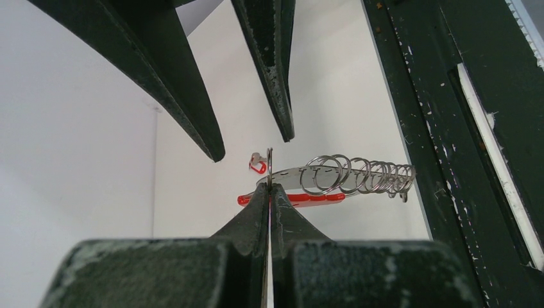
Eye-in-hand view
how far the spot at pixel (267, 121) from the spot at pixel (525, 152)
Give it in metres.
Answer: 0.391 metres
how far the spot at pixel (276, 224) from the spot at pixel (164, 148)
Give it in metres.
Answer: 0.813 metres
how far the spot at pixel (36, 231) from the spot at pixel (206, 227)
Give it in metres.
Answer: 0.368 metres
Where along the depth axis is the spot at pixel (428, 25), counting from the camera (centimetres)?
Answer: 37.3 centimetres
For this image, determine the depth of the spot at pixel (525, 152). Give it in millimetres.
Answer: 283 millimetres
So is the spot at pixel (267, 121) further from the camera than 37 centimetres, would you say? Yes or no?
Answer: yes
